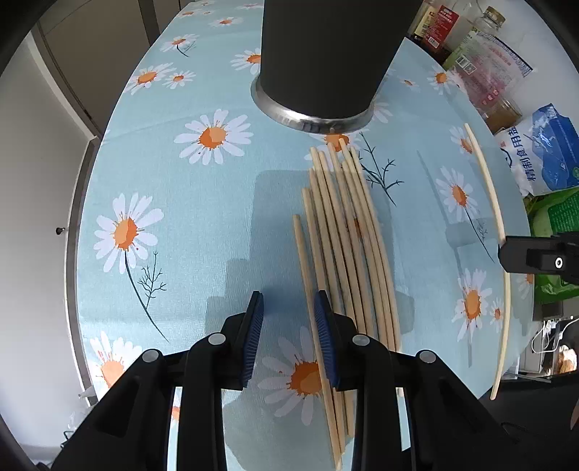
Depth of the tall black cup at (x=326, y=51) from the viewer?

The tall black cup at (x=326, y=51) is at a depth of 10.1 cm.

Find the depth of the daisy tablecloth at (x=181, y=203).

The distance from the camera to the daisy tablecloth at (x=181, y=203) is 14.0 cm.

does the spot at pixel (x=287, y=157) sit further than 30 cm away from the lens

No

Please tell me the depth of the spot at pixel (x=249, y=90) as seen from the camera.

The depth of the spot at pixel (x=249, y=90) is 17.6 cm.

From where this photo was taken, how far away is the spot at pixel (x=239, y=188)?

The spot at pixel (x=239, y=188) lies at roughly 14.7 cm from the camera.

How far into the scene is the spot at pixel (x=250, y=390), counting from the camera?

From the lens, the spot at pixel (x=250, y=390) is about 11.5 cm away.

